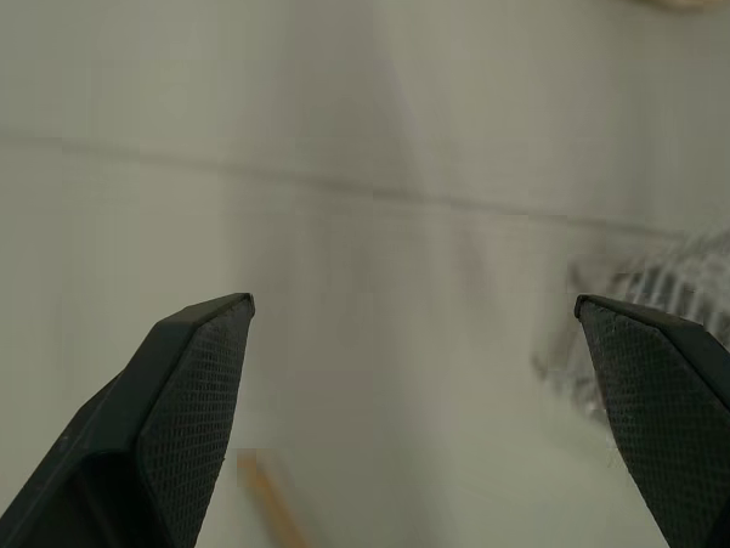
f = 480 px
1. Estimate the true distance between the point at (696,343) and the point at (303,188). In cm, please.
roughly 16.5 centimetres
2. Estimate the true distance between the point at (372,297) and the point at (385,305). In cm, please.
roughly 0.7 centimetres
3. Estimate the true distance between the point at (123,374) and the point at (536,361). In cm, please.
roughly 19.2 centimetres
